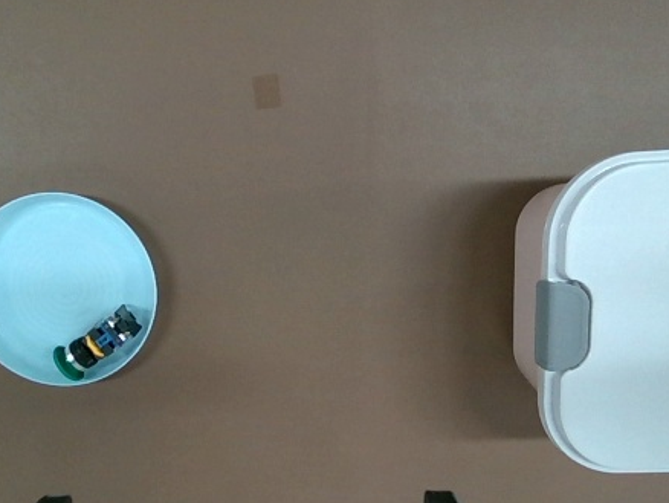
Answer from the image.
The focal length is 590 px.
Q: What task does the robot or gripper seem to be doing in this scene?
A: It seems to be a pick-and-place task involving the small part and the containers on the table.
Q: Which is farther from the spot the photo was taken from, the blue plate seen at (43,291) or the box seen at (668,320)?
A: blue plate
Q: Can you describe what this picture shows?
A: A brown surface seen from above holds a light blue plate with a small green and black push-button-like part on it at the left, and a lidded container with a grey latch at the right.
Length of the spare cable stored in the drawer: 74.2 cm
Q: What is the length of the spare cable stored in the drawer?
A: The spare cable is 74.2 cm long.
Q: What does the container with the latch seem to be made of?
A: It seems to be made of plastic.
